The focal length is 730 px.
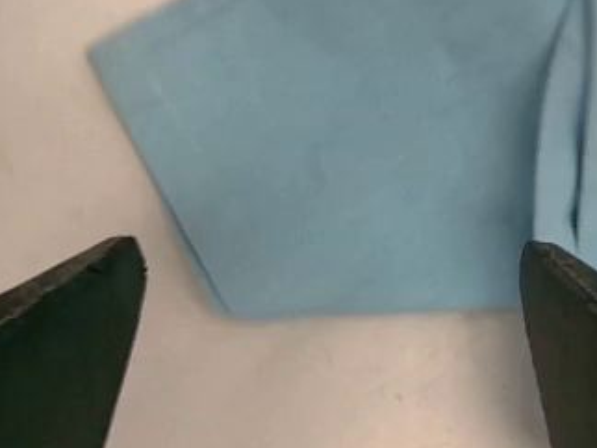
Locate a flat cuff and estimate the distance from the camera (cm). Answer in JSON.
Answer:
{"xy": [330, 99], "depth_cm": 30.4}

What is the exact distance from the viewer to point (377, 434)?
32.3cm

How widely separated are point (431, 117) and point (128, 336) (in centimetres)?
18.4

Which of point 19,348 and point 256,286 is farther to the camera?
point 256,286

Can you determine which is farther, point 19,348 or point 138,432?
point 138,432

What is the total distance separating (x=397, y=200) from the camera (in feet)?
1.004

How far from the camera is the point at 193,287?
31.5cm

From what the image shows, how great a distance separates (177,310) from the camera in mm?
316

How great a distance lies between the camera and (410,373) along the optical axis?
32.0 centimetres

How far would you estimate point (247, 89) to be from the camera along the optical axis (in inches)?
11.95

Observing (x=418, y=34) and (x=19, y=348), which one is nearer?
(x=19, y=348)

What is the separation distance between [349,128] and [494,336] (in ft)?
0.365

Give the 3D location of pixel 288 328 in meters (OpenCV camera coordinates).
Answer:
(-0.004, 0.045, 0.317)

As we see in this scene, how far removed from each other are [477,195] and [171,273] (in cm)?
13.2

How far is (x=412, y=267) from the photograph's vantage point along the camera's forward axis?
1.007 ft

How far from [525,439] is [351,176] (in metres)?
0.142

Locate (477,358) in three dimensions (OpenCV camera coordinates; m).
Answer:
(0.079, 0.059, 0.319)

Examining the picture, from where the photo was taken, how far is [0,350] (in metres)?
0.099
